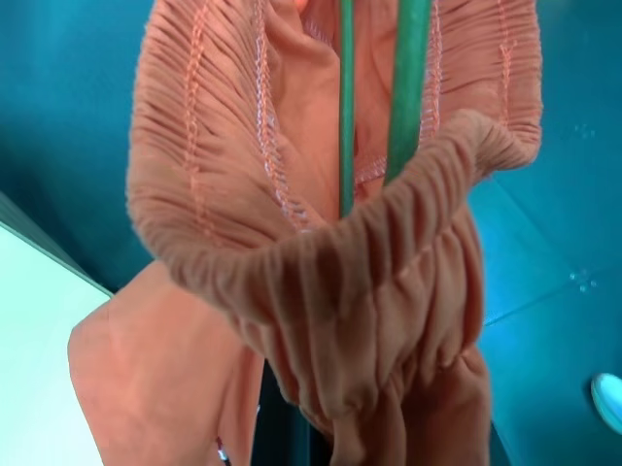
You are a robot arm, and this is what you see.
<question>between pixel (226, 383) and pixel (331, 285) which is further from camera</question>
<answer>pixel (226, 383)</answer>
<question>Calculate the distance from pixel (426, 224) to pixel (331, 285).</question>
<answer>1 inch</answer>
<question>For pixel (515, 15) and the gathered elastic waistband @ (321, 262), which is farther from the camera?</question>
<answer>pixel (515, 15)</answer>
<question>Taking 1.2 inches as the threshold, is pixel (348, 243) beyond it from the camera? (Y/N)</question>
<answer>Y</answer>
